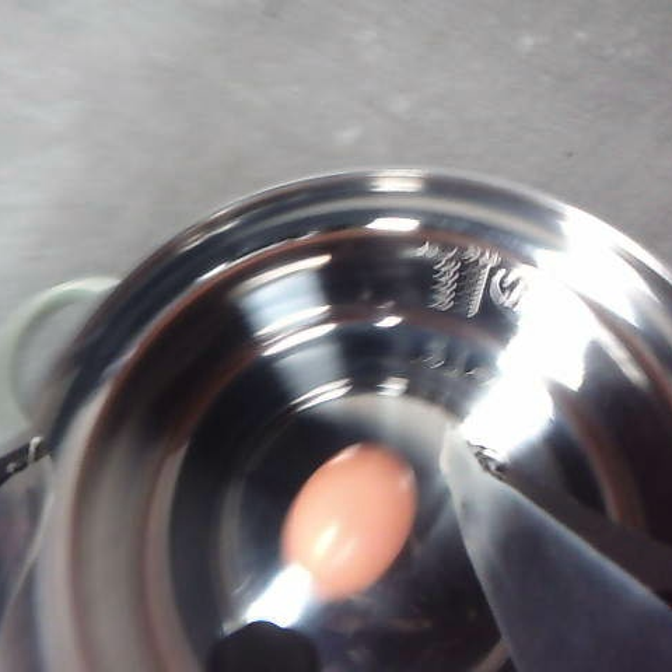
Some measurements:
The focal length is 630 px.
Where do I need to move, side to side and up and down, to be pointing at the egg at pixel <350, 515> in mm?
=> Move 36 mm right and 73 mm down to align with the egg at pixel <350, 515>.
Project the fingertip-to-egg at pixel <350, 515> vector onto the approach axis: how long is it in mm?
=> Roughly 76 mm.
